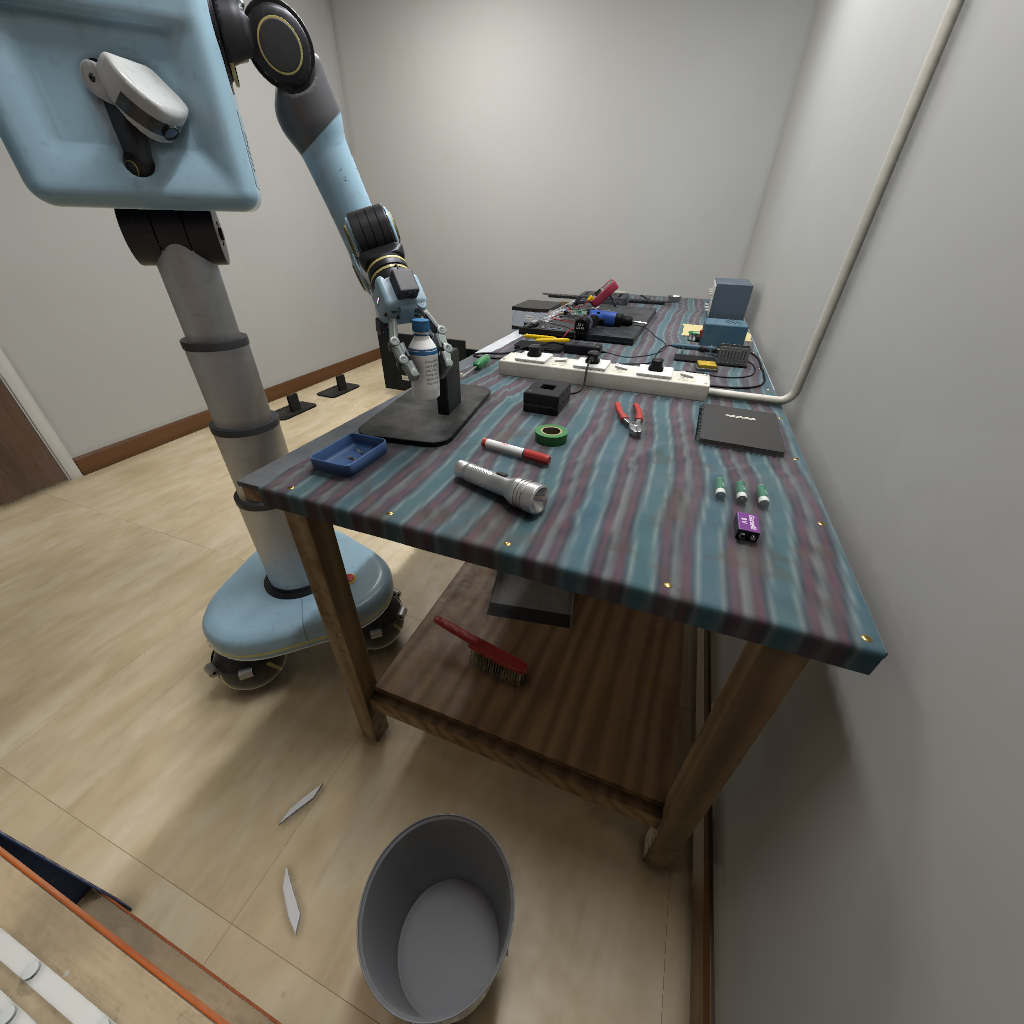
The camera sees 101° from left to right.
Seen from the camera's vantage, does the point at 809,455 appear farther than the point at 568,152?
No

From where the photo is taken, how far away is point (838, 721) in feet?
1.710

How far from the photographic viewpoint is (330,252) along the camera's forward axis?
11.126 ft

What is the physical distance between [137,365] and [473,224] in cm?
252.4

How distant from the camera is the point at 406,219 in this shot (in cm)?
349.0

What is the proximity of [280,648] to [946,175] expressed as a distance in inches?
60.93

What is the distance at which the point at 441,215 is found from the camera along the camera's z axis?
3.376 meters

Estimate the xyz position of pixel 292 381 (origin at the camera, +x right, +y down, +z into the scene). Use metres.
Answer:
(-1.742, -1.035, 3.305)

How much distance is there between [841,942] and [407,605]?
1299 millimetres

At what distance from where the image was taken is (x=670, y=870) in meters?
0.898

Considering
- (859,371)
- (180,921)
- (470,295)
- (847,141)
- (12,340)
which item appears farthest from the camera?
(470,295)

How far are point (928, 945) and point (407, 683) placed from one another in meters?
0.911

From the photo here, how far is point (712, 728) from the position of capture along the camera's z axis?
2.045 feet

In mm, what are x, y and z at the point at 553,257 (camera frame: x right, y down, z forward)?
(323, -1983, 3245)

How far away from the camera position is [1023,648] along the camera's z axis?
0.311 m

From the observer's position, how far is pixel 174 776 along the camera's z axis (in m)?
1.031

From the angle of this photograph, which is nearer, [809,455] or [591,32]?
[809,455]

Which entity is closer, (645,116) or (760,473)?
(760,473)

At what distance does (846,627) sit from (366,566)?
1.173m

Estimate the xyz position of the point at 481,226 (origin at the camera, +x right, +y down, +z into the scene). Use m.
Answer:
(-0.243, -2.271, 3.313)

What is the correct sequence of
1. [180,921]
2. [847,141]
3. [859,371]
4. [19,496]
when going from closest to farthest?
[859,371] → [180,921] → [847,141] → [19,496]

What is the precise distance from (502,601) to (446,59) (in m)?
3.750

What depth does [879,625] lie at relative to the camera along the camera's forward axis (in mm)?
485
